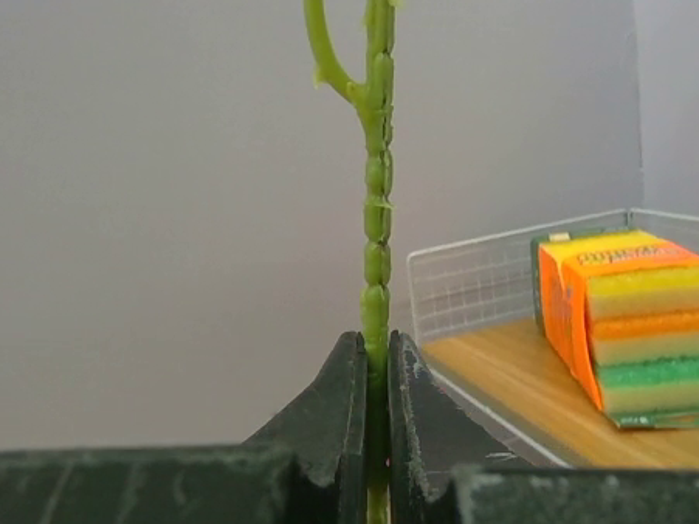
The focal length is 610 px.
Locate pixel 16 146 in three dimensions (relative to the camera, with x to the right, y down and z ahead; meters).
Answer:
(-0.192, -0.067, 0.362)

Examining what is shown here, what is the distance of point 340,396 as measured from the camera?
0.10 m

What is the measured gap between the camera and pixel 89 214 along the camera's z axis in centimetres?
37.9

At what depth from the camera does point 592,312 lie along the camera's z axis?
31.2 cm

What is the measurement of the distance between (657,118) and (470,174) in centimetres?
17.4

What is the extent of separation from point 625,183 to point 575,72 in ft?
0.35

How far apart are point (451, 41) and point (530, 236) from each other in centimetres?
15.6

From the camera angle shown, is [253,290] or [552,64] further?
[552,64]

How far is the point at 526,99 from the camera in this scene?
1.527ft

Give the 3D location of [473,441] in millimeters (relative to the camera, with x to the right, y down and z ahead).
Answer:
(17, 25, 82)

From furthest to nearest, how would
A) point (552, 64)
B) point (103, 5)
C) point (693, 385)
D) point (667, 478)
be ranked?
point (552, 64), point (103, 5), point (693, 385), point (667, 478)

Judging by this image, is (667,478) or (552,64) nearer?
(667,478)

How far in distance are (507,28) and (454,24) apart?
4.5 centimetres

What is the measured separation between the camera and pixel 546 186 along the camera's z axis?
482 millimetres

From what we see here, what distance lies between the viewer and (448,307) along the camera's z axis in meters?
0.45

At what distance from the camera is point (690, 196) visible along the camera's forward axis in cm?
46.9

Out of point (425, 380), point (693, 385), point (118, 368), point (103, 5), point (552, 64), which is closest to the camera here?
point (425, 380)

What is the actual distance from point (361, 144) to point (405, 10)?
0.10 meters

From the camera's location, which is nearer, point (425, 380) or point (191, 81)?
point (425, 380)

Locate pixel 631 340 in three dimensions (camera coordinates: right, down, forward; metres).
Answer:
(0.145, 0.040, 0.304)

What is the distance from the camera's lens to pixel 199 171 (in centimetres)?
39.5

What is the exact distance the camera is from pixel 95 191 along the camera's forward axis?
0.38 metres

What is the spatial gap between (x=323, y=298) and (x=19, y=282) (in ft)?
0.62
